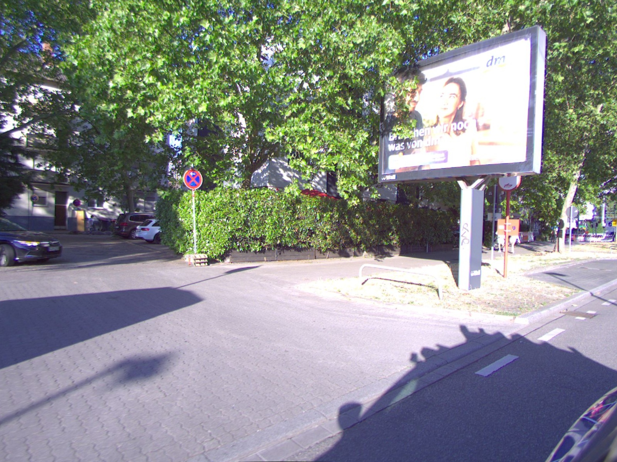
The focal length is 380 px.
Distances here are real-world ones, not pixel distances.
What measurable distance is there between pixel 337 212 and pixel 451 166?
20.5 feet

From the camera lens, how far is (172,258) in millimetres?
13498

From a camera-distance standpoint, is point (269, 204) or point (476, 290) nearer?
point (476, 290)

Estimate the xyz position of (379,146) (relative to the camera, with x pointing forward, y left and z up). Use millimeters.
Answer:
(10984, -1996, 2327)

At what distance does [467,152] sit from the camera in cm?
891

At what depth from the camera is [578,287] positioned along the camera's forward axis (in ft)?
31.5

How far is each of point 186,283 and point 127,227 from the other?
18064mm

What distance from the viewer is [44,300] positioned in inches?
243

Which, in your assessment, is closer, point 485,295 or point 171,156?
point 485,295

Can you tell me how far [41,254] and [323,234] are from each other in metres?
9.33

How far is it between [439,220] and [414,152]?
12.6 meters

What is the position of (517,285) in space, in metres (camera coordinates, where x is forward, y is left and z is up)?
(9.42, -4.94, -1.23)

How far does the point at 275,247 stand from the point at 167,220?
165 inches

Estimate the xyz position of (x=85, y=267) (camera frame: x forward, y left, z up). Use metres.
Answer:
(9.98, 6.01, -0.96)

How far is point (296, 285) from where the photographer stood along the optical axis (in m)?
8.55

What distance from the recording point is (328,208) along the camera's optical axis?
1463 centimetres

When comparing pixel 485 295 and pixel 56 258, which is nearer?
pixel 485 295

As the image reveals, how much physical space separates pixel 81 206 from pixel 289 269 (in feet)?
98.1

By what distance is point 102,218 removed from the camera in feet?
113

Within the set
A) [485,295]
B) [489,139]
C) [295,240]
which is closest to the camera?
[485,295]

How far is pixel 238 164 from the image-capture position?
11677mm

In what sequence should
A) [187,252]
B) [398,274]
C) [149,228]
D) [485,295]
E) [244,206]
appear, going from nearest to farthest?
[485,295] → [398,274] → [244,206] → [187,252] → [149,228]

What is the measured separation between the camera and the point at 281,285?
849cm
